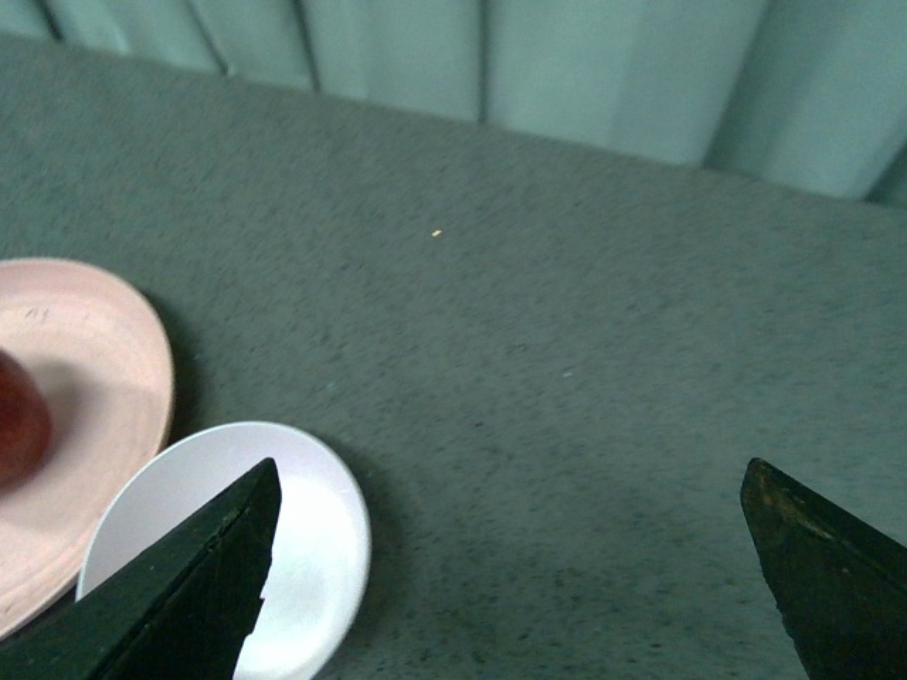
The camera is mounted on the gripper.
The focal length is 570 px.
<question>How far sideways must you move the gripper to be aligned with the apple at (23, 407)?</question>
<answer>Roughly 10.1 inches left.</answer>
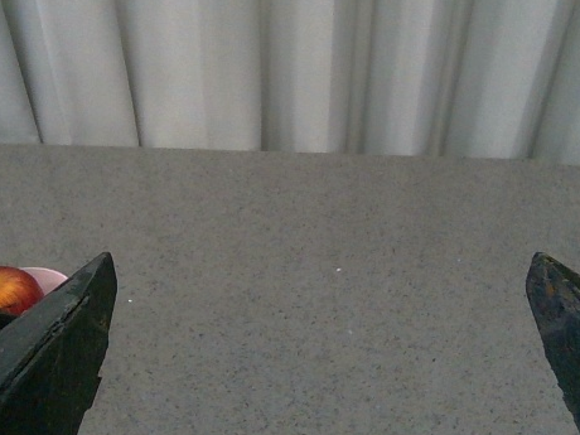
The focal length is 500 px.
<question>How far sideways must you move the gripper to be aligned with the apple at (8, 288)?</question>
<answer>Roughly 8.1 inches left.</answer>
